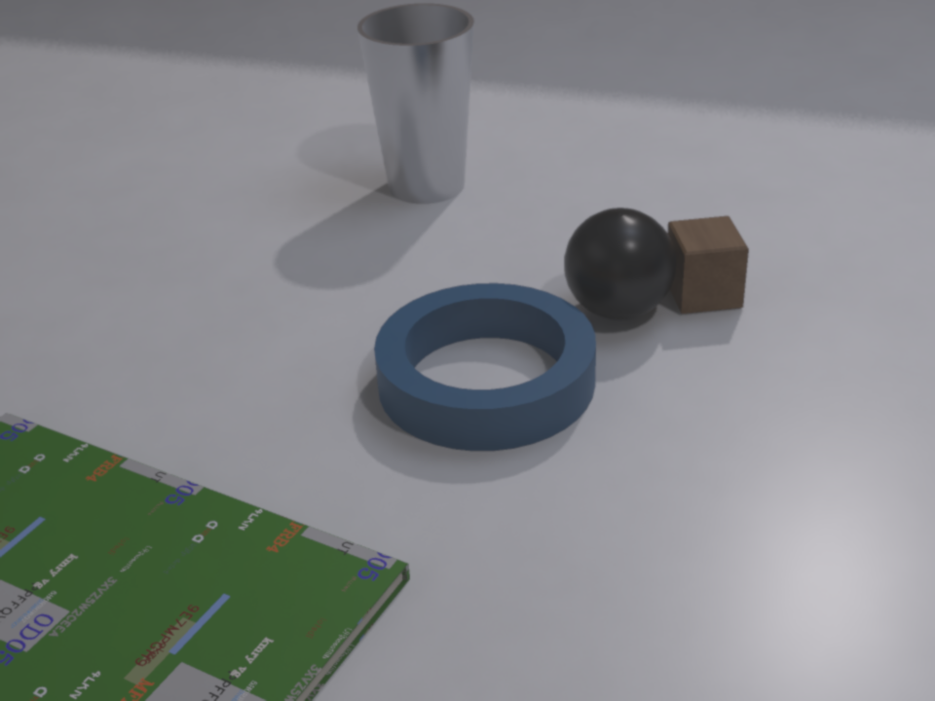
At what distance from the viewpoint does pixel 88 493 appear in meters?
0.542

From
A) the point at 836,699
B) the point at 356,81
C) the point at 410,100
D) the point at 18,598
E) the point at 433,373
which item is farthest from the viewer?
the point at 356,81

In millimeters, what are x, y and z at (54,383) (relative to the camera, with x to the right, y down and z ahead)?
(-205, 16, 627)

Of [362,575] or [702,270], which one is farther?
[702,270]

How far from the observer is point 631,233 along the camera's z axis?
0.617 meters

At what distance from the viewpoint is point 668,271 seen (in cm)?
62.5

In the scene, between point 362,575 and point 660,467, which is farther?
point 660,467

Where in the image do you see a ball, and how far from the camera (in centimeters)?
(619, 263), 61.4 centimeters

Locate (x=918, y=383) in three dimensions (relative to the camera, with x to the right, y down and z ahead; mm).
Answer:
(213, 15, 597)

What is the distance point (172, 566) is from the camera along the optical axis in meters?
0.504

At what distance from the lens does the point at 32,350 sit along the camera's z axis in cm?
65.1

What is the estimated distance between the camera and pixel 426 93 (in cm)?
71.6

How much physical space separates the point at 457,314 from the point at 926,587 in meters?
0.256

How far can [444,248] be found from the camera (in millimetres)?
719

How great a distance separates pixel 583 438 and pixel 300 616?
0.531 ft

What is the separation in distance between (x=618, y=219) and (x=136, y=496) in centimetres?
26.3

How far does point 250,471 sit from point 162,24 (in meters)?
0.591

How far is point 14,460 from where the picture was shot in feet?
1.848
